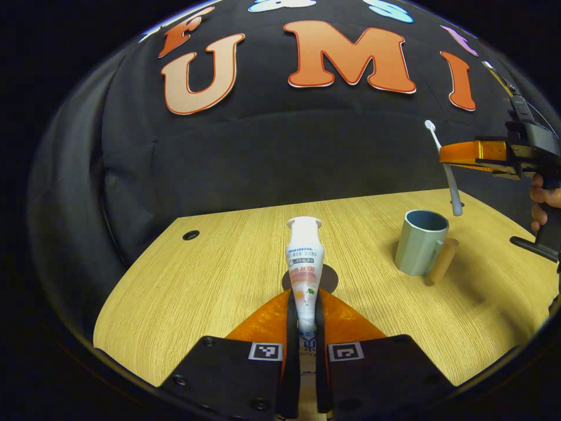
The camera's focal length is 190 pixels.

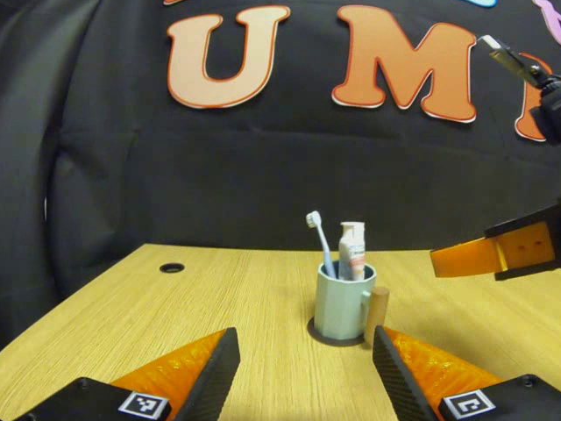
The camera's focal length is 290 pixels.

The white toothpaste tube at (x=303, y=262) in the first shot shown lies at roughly 13.4 centimetres from the camera.
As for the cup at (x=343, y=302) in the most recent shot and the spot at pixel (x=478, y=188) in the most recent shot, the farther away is the spot at pixel (x=478, y=188) in the most recent shot.
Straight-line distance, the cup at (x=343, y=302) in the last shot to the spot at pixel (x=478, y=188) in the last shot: 60.4 centimetres.
